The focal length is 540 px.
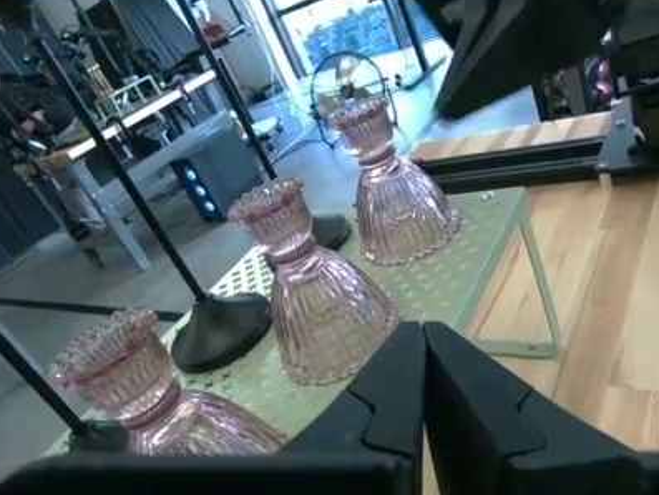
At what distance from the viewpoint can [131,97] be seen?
3.73 m

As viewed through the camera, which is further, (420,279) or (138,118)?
(138,118)

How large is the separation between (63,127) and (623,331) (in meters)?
3.92

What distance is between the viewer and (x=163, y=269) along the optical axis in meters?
3.52

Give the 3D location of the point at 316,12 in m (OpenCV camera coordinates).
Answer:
(-0.109, -2.107, 4.877)

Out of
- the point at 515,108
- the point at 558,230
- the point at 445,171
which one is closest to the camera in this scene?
the point at 558,230

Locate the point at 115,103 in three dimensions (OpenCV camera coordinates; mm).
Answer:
(-1352, -912, 3550)

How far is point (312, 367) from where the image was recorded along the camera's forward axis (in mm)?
279

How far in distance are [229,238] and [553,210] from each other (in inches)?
117.96

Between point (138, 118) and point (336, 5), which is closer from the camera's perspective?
point (138, 118)

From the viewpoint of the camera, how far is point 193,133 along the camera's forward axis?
371.6cm

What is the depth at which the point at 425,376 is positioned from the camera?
0.08 m

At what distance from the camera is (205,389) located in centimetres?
32.1

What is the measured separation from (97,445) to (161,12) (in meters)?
4.47

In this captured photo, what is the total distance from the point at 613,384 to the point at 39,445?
2.55 meters

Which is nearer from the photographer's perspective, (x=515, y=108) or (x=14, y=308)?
(x=515, y=108)

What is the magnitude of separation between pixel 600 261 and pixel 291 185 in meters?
0.35

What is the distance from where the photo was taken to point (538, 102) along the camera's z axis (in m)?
2.52

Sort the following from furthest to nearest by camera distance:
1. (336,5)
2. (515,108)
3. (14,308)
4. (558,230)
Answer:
(336,5), (14,308), (515,108), (558,230)

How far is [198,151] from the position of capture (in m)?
3.59

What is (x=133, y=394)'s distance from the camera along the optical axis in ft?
0.64

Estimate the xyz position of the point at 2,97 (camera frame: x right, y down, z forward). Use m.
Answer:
(-2.106, -0.971, 3.662)
